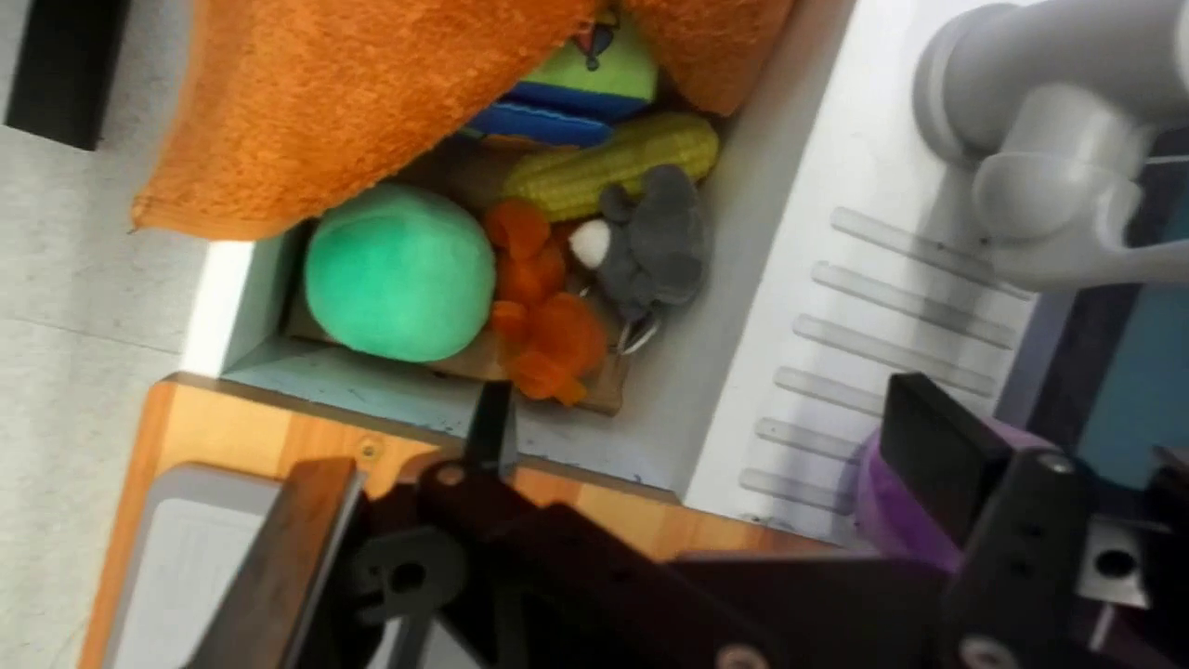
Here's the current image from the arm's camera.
[request] Determine whether the green plush toy is narrower than 4.8 centimeters.
1: Yes
2: No
[reply] 2
[request] between the green plush toy and the orange cloth at 332,82 which is further from camera
1: the orange cloth
2: the green plush toy
[reply] 2
